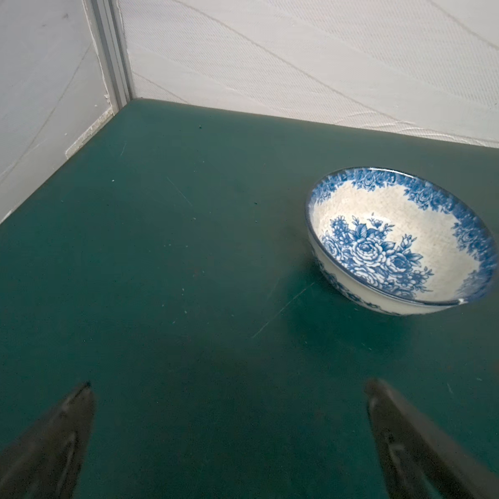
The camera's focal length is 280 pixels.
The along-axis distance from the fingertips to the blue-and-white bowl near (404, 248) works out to 0.135 meters.
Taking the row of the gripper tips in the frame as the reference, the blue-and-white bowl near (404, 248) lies above it.
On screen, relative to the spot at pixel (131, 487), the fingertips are higher.
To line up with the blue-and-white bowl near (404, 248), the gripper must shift right.
